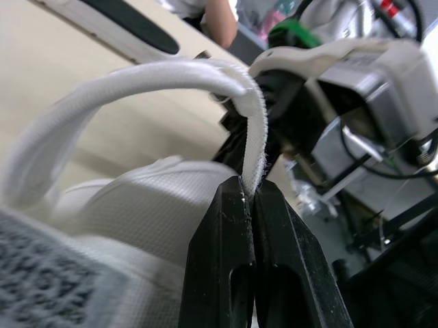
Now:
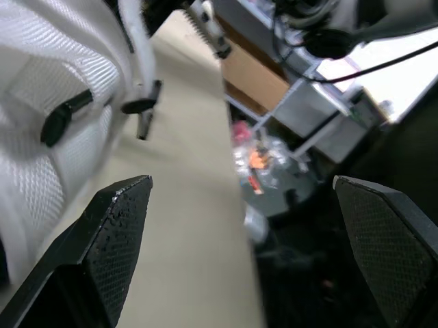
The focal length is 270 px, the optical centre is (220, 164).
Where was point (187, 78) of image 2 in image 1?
hidden
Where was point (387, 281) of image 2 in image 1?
on the gripper
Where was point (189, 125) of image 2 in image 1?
hidden
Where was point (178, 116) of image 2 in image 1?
hidden
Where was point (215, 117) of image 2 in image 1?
hidden
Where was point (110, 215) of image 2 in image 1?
on the gripper
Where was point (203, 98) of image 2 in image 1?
hidden
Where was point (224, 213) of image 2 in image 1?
out of view
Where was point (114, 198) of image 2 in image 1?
on the gripper
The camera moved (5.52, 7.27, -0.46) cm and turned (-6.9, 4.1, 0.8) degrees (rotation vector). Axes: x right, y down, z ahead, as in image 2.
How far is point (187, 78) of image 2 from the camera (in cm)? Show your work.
Same point in image 1: hidden, so can't triangulate
Estimated depth: about 29.8 cm
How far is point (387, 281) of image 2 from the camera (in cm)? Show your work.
Same point in image 1: it moves with the camera, so can't triangulate
Estimated depth: about 7.1 cm
